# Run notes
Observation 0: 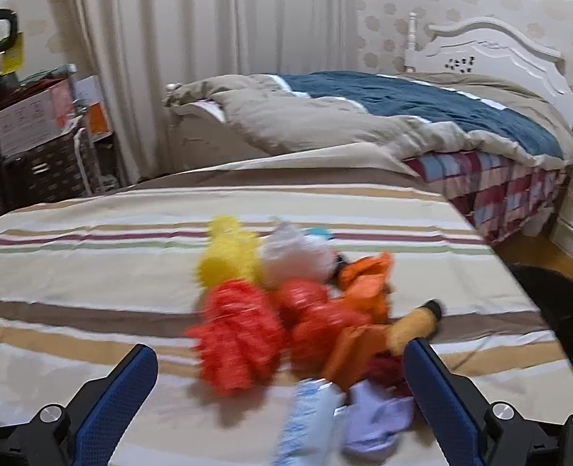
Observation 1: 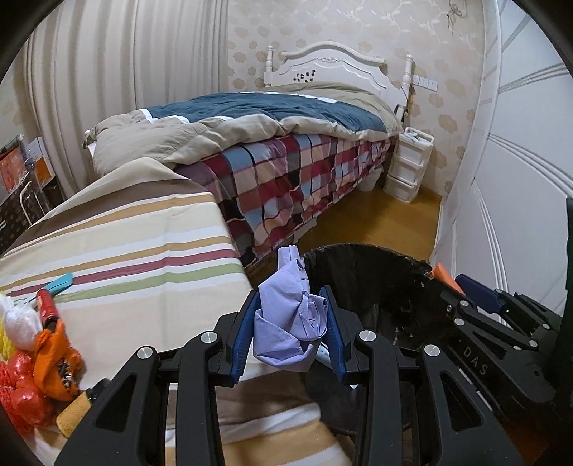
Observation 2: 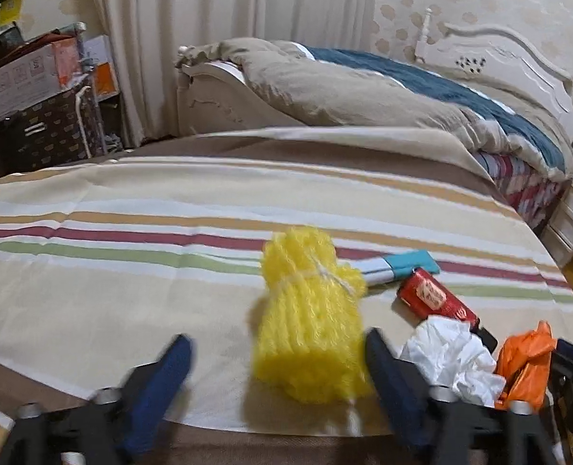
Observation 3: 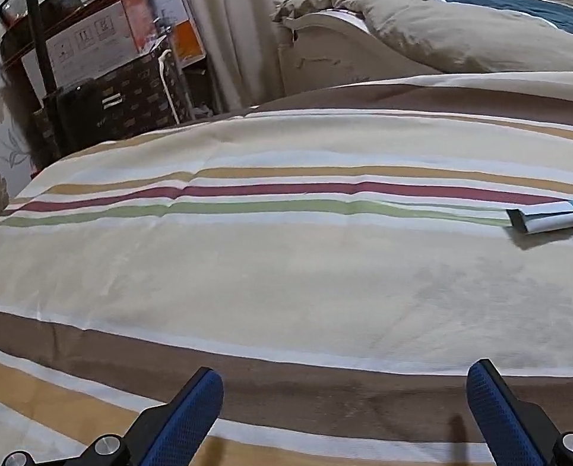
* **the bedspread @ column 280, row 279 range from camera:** 17.7 cm.
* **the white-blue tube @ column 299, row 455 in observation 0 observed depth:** 13.6 cm.
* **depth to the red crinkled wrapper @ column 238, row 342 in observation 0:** 18.5 cm.
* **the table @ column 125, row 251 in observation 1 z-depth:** 19.0 cm.
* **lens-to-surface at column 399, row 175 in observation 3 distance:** 22.4 cm.
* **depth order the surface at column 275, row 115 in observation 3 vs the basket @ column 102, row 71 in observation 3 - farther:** The basket @ column 102, row 71 in observation 3.
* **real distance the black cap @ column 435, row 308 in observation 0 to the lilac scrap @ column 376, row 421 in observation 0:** 10.8 cm.
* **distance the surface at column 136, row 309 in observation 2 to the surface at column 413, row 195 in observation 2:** 25.6 cm.
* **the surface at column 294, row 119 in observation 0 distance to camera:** 65.2 cm.
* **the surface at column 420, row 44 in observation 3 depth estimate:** 49.6 cm.
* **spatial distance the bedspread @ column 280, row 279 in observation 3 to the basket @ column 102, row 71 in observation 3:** 95.0 cm.
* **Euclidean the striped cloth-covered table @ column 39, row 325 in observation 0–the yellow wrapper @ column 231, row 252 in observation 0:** 20.2 cm.
